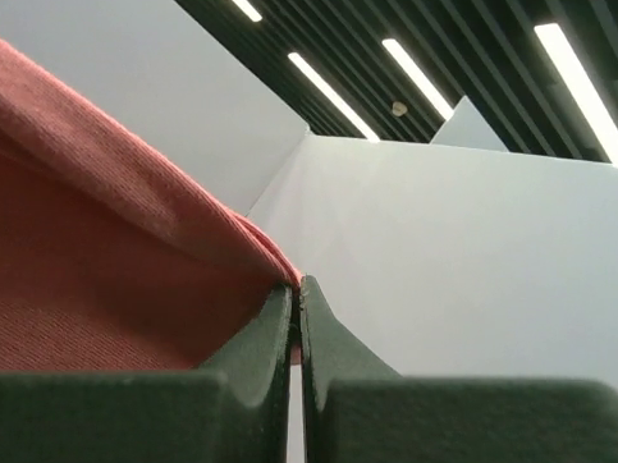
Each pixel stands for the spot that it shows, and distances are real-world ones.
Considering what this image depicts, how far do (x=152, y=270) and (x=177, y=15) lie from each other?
2.354 ft

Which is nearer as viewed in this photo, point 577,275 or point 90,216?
point 90,216

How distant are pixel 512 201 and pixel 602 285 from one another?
0.13 m

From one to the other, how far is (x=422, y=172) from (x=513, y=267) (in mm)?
207

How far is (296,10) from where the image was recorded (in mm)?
2939

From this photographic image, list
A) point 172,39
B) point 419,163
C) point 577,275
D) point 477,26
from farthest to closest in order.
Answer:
1. point 477,26
2. point 172,39
3. point 419,163
4. point 577,275

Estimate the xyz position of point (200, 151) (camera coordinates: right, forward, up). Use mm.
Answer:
(-175, 804, 129)

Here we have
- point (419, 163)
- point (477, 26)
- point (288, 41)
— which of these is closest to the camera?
point (419, 163)

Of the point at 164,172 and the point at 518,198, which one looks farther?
the point at 518,198

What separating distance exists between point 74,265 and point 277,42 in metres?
3.34

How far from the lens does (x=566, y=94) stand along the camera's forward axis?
250.6 cm

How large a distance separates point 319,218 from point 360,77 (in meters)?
2.65

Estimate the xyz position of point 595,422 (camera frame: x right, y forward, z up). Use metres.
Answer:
(0.018, 0.032, -0.012)

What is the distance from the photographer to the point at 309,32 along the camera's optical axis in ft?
9.96

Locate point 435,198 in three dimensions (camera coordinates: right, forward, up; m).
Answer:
(0.140, 0.558, 0.036)

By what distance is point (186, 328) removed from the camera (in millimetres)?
147

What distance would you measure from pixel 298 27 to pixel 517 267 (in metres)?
2.92

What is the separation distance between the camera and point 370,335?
1.622ft

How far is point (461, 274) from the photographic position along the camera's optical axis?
0.46 m

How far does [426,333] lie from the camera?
44.9 centimetres

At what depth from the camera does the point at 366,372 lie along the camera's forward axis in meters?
0.08

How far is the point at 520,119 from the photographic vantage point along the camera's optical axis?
9.227 feet
